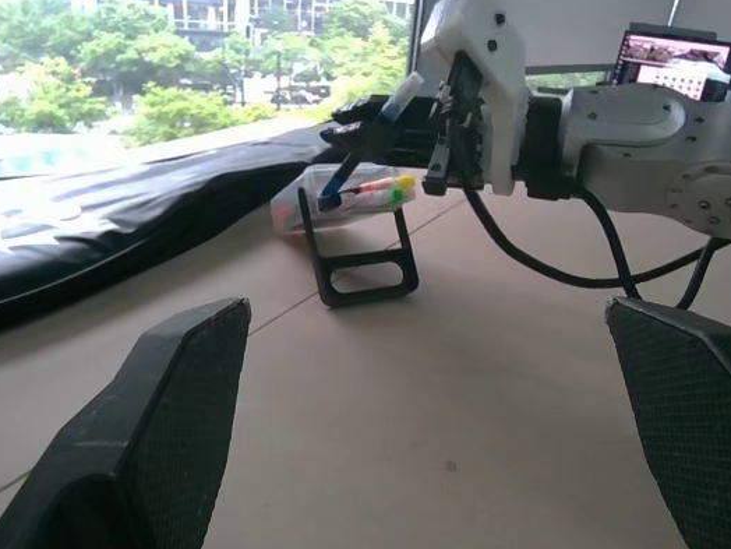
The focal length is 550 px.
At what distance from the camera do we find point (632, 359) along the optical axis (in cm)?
9.2

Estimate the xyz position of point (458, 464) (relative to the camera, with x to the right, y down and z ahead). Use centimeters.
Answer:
(4.7, 9.6, 27.6)

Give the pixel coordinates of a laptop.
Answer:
[680, 60]

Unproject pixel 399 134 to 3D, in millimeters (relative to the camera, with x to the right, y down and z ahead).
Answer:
(21, -83, 331)

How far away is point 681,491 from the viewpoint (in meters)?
0.08

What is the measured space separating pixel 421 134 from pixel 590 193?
0.336 ft

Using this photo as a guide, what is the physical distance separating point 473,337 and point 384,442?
0.412 ft

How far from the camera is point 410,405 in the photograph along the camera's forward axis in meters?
0.31

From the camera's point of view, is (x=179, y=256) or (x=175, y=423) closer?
(x=175, y=423)

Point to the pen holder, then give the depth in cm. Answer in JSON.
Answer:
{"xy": [368, 261], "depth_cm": 41.3}

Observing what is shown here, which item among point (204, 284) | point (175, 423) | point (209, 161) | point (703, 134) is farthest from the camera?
point (209, 161)

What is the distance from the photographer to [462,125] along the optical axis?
266mm

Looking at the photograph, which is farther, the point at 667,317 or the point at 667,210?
the point at 667,210

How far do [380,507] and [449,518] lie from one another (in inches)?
1.26

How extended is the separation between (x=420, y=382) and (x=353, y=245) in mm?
174

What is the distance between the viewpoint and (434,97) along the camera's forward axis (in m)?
0.32

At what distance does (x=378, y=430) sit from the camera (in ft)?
0.96

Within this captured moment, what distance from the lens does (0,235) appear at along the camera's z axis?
37.9 centimetres

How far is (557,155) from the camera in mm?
282
